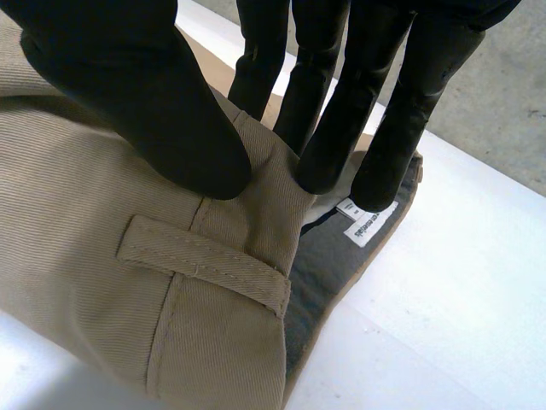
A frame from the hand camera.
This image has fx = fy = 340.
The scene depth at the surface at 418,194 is 36.0 cm.
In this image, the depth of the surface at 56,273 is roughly 9.3 cm.
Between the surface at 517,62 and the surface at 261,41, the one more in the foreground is the surface at 261,41.
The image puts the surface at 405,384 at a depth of 16.6 cm.
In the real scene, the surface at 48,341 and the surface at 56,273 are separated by 5.2 cm, point to point.
